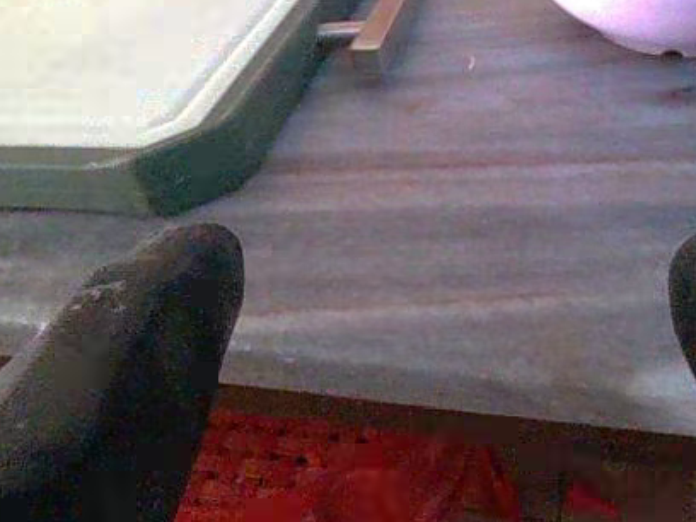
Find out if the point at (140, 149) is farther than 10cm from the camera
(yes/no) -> Yes.
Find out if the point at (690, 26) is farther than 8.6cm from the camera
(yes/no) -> Yes.
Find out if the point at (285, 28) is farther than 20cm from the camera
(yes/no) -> Yes.
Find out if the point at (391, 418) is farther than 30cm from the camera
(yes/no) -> No.
